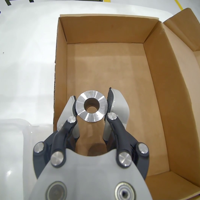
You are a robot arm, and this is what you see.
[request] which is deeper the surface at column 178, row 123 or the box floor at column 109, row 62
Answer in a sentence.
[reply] In terms of distance to the camera, between the surface at column 178, row 123 and the box floor at column 109, row 62 the larger belongs to the box floor at column 109, row 62.
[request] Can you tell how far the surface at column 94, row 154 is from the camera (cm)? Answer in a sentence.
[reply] In camera coordinates, the surface at column 94, row 154 has a depth of 16.8 centimeters.
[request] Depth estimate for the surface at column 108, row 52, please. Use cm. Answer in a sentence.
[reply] The z-distance from the camera to the surface at column 108, row 52 is 21.5 centimeters.
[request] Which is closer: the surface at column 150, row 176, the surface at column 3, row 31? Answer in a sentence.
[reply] Comparing the surface at column 150, row 176 with the surface at column 3, row 31, the nearer to the camera is the surface at column 150, row 176.
